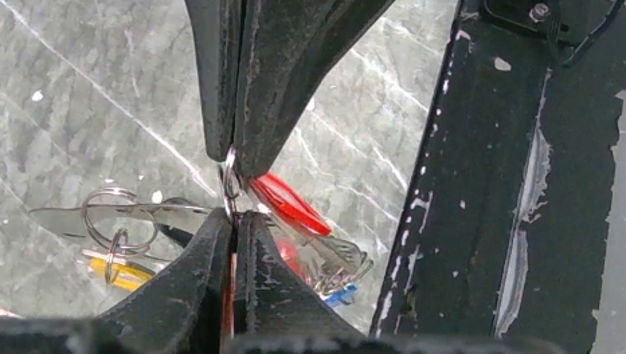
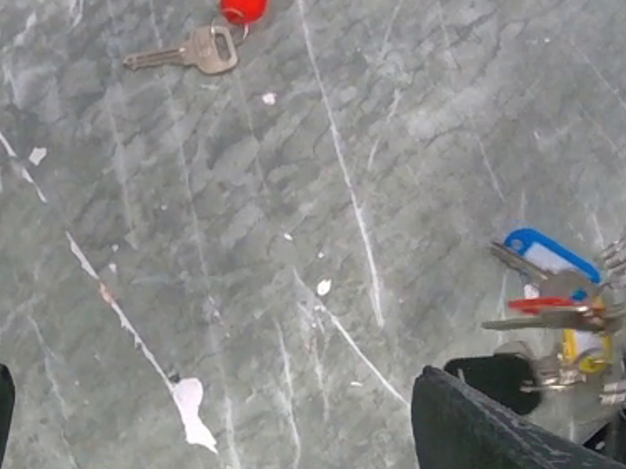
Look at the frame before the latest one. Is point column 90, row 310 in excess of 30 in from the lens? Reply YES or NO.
NO

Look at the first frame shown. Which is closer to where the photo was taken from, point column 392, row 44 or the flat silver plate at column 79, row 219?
The flat silver plate at column 79, row 219

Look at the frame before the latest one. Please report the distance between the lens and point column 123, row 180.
12.6 in

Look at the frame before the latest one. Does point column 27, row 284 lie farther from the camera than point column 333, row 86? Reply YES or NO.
NO

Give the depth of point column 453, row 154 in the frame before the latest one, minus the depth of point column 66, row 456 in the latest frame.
2.9 in

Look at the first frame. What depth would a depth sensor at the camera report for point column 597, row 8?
16.0 in

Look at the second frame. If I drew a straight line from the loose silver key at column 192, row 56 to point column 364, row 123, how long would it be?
3.5 in

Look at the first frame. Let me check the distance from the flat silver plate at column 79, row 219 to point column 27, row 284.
1.7 in

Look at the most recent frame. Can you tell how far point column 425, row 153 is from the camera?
14.5 in

